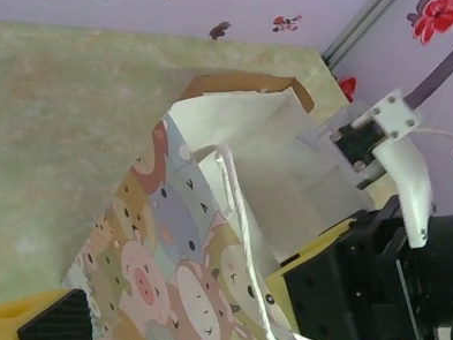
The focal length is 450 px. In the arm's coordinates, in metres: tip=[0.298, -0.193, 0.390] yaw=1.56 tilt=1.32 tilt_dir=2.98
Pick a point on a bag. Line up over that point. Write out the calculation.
Bag: pixel (185, 282)
Where the gripper would land: below the picture
Offset right in the picture ≈ 0.038 m
Offset up in the picture ≈ 0.083 m
Picture right, in the arm's axes = (cos(yaw), sin(yaw)) = (cos(1.56), sin(1.56)) = (0.011, 1.000)
Picture up, in the arm's axes = (-sin(yaw), cos(yaw)) = (-1.000, 0.011)
Move = offset right · picture right + offset up · picture up = 0.038 · (0.011, 1.000) + 0.083 · (-1.000, 0.011) = (-0.083, 0.039) m
New position = tip + move = (0.298, -0.193) + (-0.083, 0.039) = (0.215, -0.154) m
Length of the move = √((-0.083)² + 0.039²) = 0.092 m
Lined up before moving (within 0.02 m)? 0.092 ≥ 0.02, so no
